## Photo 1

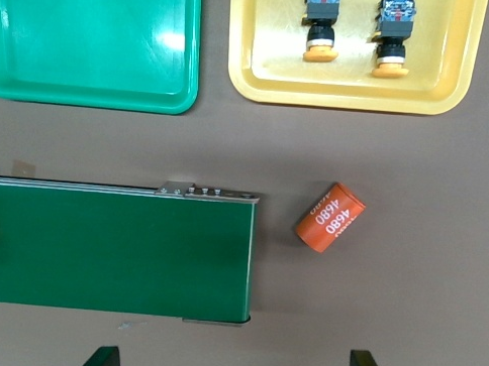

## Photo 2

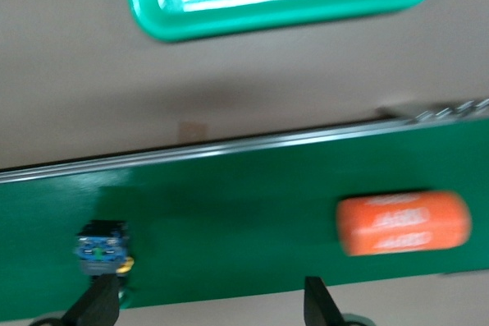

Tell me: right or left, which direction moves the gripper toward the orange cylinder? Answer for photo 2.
right
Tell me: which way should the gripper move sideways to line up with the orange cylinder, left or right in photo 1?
right
